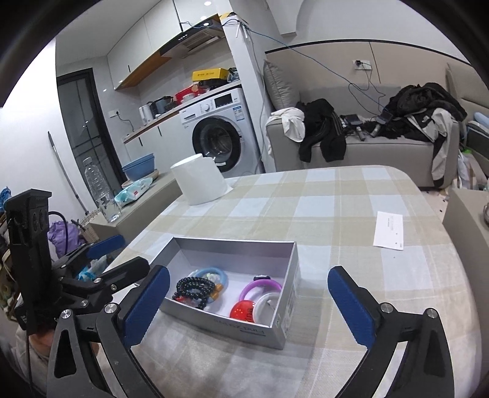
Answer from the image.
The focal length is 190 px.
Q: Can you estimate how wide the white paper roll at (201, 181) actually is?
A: 11.7 centimeters.
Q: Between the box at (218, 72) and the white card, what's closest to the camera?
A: The white card.
